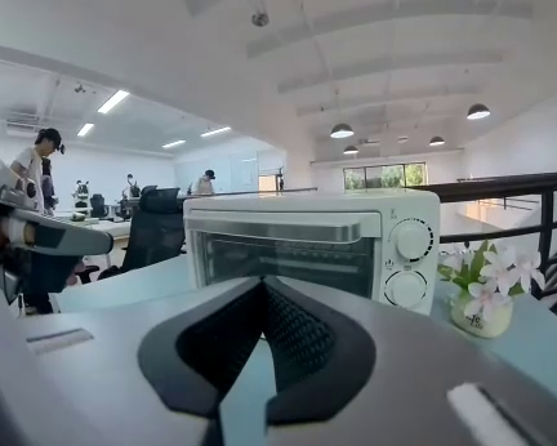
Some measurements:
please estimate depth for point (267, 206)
28.2 cm
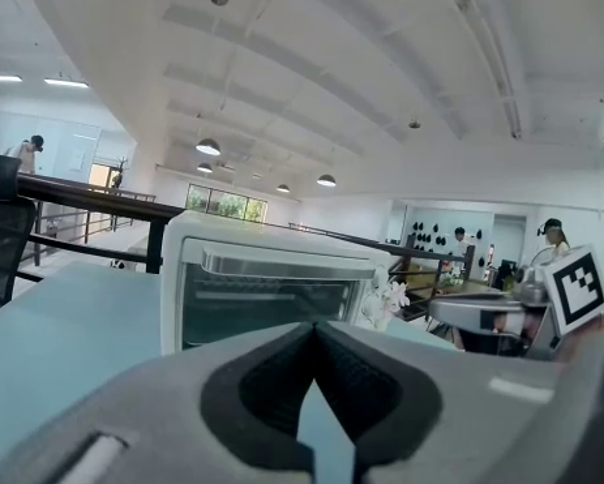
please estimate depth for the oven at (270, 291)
55.2 cm
